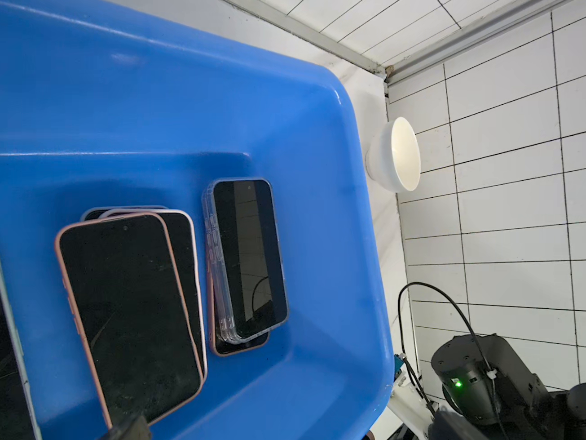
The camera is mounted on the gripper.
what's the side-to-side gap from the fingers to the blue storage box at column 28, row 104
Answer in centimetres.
13.6 left
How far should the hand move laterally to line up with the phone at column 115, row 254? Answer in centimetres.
11.7 left
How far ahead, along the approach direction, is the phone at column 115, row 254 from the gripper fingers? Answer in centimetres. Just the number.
13.3
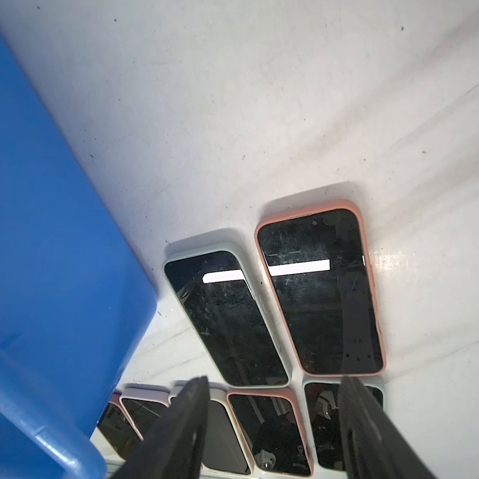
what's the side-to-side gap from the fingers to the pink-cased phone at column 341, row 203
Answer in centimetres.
4.0 right
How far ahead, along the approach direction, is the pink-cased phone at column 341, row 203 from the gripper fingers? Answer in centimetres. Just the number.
9.8
